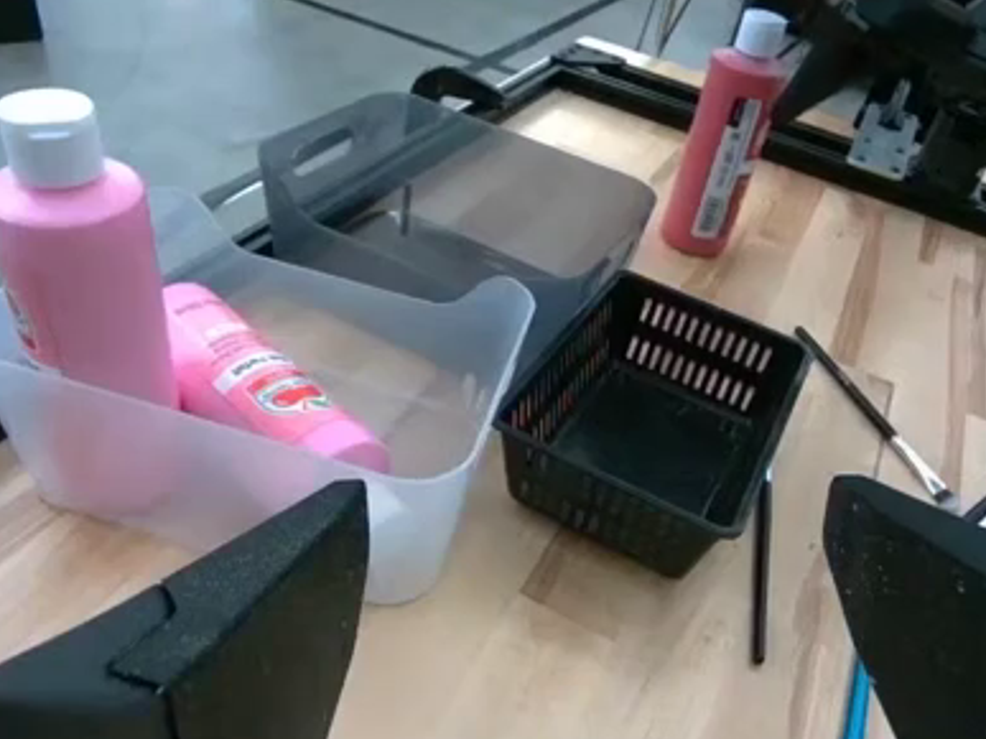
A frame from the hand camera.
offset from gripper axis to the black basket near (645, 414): 5.4cm right, then 12.1cm down
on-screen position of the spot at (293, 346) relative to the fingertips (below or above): Above
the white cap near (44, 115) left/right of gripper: Left
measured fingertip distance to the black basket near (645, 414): 34.3cm
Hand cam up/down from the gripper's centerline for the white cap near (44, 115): Up
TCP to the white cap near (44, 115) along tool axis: 16.1cm
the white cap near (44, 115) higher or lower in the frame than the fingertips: Higher
